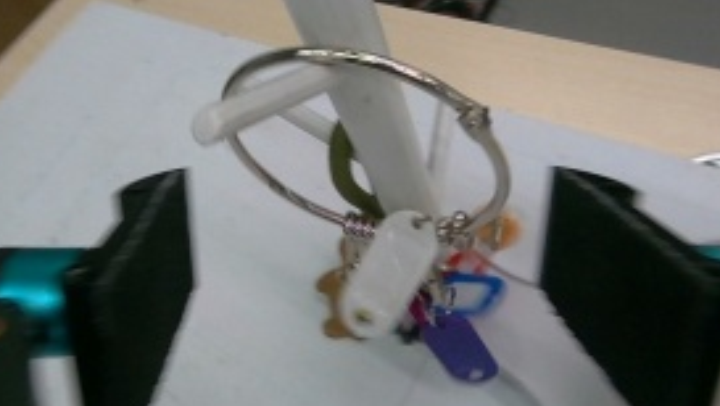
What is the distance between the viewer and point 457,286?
0.944ft

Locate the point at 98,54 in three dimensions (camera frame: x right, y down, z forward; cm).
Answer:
(-23.9, -13.6, 50.1)

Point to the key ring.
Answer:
(367,141)

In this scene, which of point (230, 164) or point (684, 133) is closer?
point (684, 133)

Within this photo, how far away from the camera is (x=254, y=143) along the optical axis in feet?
1.294

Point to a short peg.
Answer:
(259,109)

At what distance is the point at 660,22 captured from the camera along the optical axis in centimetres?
115.3

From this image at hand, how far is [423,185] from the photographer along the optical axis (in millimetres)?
198

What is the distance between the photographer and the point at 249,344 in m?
0.320

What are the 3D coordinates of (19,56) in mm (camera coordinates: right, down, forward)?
(-358, -154, 567)

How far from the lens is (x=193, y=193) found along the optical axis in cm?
38.6

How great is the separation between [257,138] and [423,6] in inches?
41.61

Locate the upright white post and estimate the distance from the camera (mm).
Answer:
(328, 17), 130 mm

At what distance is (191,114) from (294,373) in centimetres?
21.9

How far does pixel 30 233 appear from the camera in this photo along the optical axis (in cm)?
40.8

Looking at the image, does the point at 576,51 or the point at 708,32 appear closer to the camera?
the point at 576,51

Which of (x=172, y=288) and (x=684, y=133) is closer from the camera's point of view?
(x=172, y=288)

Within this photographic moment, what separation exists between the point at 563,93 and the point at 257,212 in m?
0.207

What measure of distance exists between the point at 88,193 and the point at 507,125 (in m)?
0.300

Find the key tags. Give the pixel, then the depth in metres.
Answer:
(389, 272), 0.184 metres

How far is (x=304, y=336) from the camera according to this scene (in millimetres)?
314
